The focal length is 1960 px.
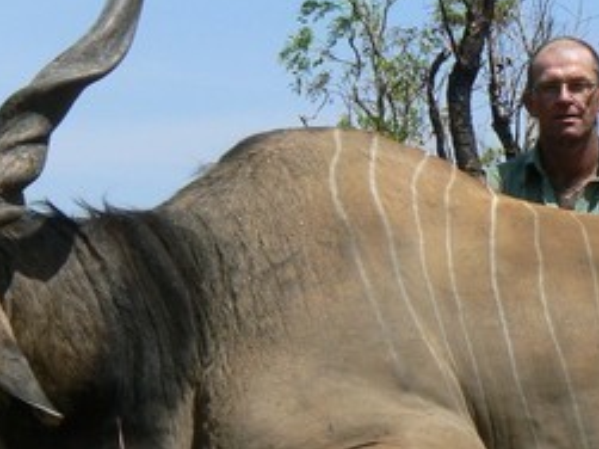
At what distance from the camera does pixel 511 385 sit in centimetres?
443

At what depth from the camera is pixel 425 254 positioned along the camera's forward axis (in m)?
4.48

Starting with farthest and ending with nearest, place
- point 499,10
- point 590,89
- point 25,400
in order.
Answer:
point 499,10 > point 590,89 > point 25,400

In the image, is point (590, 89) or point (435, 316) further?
point (590, 89)

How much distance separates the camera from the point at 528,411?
14.5 ft

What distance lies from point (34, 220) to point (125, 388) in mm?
443

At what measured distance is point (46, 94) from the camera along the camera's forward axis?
4.30m

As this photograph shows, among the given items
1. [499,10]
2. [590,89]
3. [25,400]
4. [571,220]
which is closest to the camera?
[25,400]

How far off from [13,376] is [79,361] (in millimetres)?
261

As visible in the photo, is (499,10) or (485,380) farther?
(499,10)

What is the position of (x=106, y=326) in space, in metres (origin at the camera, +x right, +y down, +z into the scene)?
(-0.42, 0.22, 4.26)

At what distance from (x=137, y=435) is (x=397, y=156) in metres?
0.99

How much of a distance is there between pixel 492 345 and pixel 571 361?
0.64ft

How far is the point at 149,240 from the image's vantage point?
4.43 metres

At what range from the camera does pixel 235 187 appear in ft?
15.0

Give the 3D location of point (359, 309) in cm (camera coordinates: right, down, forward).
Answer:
(13, 19, 432)

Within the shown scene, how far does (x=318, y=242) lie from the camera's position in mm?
4415

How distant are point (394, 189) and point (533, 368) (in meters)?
0.52

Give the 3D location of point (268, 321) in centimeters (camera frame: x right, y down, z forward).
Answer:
(-7, 21, 428)

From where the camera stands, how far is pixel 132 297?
432 centimetres

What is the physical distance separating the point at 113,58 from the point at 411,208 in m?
0.77

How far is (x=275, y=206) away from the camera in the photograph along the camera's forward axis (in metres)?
4.48

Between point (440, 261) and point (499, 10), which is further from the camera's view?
point (499, 10)
